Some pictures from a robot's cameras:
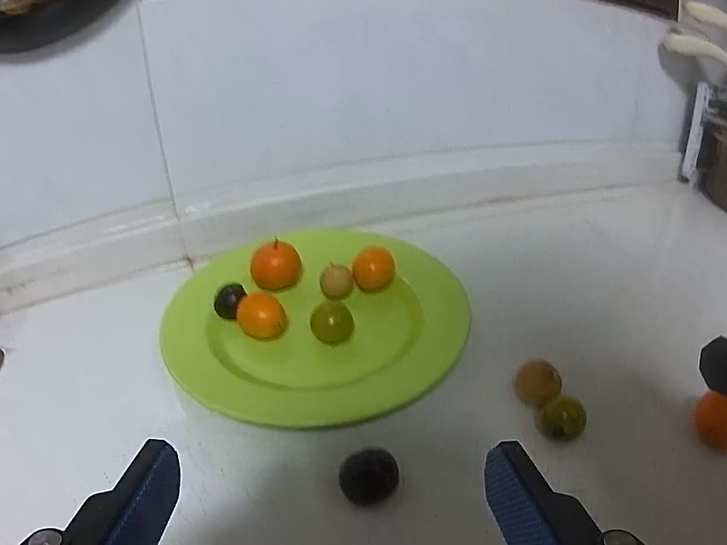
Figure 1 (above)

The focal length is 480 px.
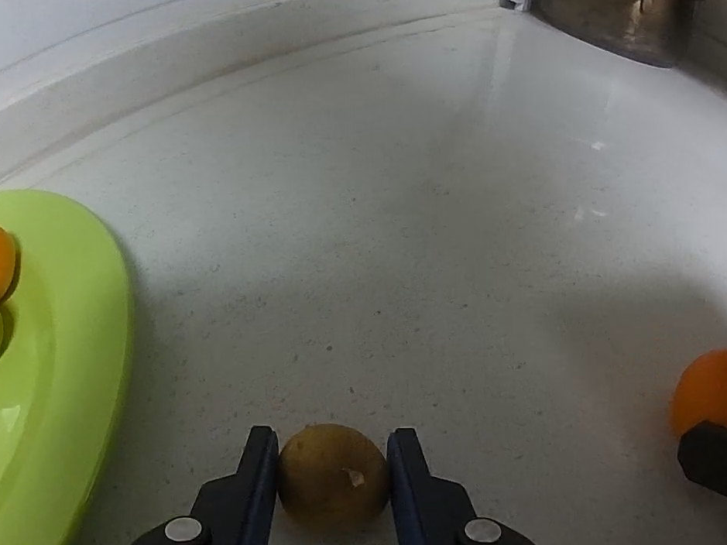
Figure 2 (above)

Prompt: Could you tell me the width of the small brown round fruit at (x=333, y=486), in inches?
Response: 1 inch

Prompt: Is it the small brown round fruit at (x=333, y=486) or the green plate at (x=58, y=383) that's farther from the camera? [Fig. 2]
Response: the green plate

